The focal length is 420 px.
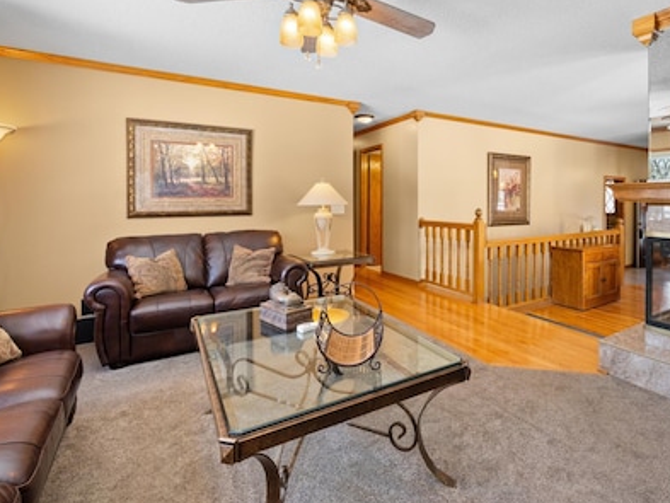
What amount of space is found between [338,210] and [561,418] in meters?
2.76

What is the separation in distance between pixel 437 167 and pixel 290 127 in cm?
202

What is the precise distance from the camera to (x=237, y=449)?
1.41m

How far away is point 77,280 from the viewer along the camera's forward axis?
4246 mm

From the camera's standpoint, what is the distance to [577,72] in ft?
11.0

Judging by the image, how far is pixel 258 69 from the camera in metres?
3.90

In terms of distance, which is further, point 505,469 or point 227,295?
point 227,295

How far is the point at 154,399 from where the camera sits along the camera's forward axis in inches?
112

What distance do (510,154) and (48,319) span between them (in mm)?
5730

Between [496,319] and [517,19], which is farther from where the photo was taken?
[496,319]

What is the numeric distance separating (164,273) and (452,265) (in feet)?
10.7

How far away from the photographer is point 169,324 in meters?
3.39

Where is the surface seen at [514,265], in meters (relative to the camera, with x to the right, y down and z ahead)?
(2.60, 0.19, 5.61)

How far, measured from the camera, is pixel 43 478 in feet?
5.49

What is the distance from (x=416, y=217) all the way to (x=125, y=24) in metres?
3.66

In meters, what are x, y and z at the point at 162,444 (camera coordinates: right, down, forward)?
(-0.79, 0.92, 2.36)

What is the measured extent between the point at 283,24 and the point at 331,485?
6.63ft

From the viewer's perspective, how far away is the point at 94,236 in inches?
167

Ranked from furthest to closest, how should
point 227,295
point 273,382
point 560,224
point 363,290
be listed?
point 560,224 > point 363,290 > point 227,295 > point 273,382

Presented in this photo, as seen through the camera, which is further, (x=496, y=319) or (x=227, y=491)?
(x=496, y=319)

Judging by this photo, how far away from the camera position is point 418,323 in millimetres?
4007

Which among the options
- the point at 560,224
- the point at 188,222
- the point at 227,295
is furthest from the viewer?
the point at 560,224

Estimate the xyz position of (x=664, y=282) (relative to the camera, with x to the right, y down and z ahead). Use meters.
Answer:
(2.30, 0.22, 2.54)
